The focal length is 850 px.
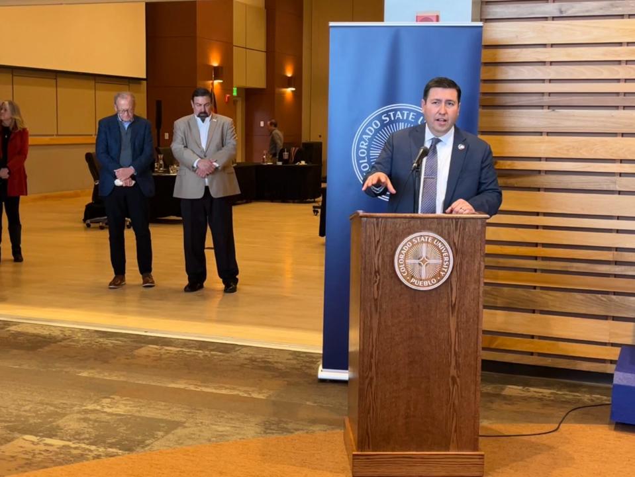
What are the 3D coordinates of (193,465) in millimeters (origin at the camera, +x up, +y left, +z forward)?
(-873, 478, 3248)

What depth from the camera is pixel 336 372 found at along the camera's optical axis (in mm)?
4453

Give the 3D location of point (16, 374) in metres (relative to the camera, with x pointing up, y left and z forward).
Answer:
(-0.72, 1.61, 4.50)

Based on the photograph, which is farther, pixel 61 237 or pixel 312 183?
pixel 312 183

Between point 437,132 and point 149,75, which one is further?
point 149,75

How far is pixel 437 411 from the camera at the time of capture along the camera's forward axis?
3145mm

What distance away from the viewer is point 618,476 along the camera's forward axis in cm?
322

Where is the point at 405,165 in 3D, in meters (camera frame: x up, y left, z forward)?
(0.32, -0.38, 3.68)

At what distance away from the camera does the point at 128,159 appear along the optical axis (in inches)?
266

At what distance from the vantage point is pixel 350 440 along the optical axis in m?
3.32

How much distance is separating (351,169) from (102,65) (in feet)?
41.6

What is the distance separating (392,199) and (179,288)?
3.58m

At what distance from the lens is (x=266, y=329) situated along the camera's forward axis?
5.60 m

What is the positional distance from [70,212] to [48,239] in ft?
10.2

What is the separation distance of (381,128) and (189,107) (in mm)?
13338

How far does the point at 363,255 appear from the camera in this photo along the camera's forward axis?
10.2 ft

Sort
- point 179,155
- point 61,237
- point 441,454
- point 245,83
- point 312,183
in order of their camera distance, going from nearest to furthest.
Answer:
point 441,454, point 179,155, point 61,237, point 312,183, point 245,83

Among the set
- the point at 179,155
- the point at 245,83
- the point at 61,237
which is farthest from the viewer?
the point at 245,83

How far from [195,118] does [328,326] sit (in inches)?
108

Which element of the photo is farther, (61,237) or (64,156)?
(64,156)

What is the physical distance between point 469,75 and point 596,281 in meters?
1.31

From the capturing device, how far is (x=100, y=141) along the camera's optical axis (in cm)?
679

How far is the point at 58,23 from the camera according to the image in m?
14.6
